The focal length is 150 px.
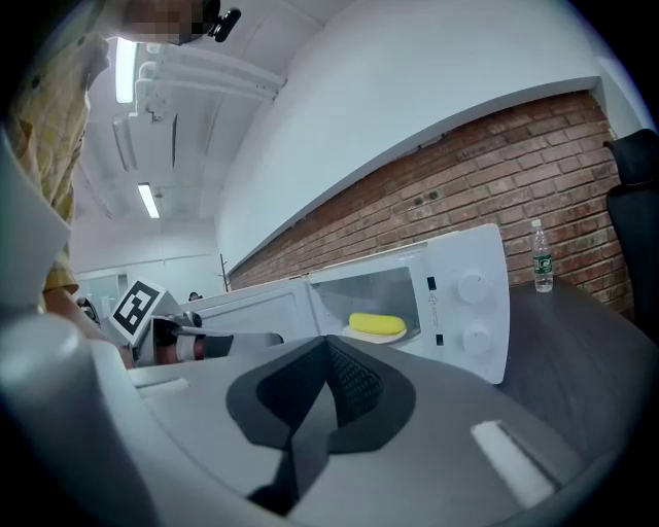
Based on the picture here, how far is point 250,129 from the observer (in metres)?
1.501

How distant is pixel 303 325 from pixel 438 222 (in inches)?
25.90

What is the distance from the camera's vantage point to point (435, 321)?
0.737ft

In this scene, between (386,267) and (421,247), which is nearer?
(421,247)

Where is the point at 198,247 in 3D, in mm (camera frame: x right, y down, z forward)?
(-3463, -349, 3363)

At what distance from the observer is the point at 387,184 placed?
700 millimetres

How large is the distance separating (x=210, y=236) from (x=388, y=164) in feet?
15.132

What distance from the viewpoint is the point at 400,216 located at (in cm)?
68.9

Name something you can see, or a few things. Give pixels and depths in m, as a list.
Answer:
- corn (378, 326): 0.352 m

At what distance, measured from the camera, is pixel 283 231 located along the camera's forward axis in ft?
4.390

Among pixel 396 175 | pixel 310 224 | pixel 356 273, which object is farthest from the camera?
pixel 310 224

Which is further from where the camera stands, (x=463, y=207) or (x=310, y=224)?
(x=310, y=224)

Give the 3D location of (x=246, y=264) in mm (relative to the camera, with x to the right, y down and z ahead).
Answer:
(-1358, 52, 2352)

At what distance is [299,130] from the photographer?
896 millimetres

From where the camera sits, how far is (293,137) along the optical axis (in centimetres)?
94.2

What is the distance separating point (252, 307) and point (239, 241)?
2.078 metres

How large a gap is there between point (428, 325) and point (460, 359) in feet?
0.255

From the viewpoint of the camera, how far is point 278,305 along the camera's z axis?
38.3cm
